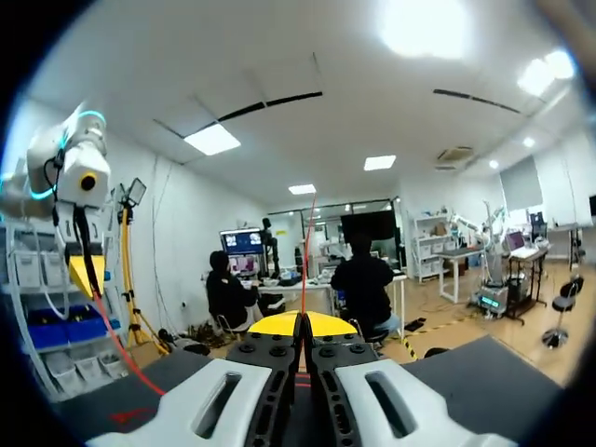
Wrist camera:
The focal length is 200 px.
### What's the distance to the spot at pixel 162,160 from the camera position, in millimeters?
~2274 millimeters

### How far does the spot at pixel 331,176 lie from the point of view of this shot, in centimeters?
~424.3 centimeters

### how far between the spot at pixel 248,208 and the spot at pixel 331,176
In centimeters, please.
~243.1 centimeters

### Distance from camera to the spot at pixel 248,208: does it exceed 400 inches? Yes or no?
no

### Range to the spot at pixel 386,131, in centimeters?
~242.4 centimeters

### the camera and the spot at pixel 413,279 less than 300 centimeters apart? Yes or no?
no

